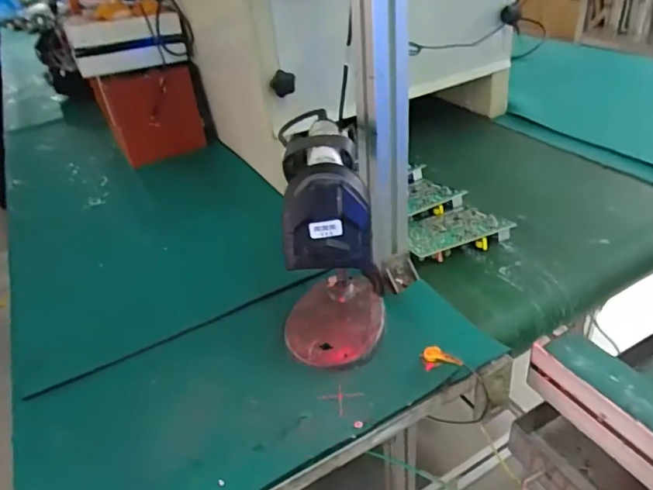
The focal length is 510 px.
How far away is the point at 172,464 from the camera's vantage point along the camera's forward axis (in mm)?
437

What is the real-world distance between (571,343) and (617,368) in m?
0.042

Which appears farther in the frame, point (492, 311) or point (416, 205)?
point (416, 205)

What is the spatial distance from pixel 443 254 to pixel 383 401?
0.231 m

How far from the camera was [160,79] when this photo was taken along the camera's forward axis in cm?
92.8

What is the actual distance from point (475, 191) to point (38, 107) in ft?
3.643

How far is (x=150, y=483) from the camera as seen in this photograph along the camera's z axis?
0.422m

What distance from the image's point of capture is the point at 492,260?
633 millimetres

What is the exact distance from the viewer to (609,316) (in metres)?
1.088

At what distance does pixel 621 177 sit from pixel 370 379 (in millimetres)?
517

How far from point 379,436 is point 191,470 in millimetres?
165

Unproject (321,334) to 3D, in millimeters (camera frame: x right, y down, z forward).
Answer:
(-5, 94, 536)

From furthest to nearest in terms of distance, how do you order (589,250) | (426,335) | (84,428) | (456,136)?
1. (456,136)
2. (589,250)
3. (426,335)
4. (84,428)

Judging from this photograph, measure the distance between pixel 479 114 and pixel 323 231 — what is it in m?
0.685

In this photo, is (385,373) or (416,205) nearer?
(385,373)

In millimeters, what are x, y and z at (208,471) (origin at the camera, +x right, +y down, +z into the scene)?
(-100, 192, 433)

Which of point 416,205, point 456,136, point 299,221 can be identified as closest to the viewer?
point 299,221

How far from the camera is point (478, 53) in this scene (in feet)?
2.930

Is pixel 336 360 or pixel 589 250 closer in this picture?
pixel 336 360

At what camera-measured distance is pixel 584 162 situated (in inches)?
31.26

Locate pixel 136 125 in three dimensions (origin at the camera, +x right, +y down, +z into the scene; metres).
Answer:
(-0.354, -0.221, 0.947)

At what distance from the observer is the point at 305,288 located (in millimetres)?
626

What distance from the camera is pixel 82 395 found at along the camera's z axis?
49.9cm
